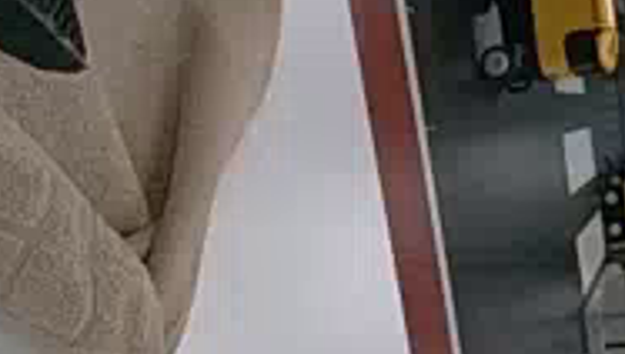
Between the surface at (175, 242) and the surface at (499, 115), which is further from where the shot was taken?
the surface at (499, 115)
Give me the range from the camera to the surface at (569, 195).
6.3 meters
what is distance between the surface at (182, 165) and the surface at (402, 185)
2.5 meters
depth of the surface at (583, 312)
6.1 meters
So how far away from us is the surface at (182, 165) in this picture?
0.3 meters
